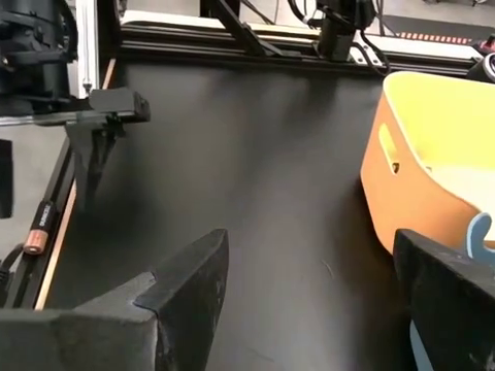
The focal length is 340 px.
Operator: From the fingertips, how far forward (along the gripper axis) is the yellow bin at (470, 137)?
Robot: Still 31.9 centimetres.
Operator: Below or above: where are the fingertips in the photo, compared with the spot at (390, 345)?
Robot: In the photo, the fingertips are above the spot at (390, 345).
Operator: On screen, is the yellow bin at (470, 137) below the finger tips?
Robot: No.
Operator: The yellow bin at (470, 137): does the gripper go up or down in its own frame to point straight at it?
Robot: It's down.
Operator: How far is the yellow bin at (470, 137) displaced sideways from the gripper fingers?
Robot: About 23.2 centimetres to the right.
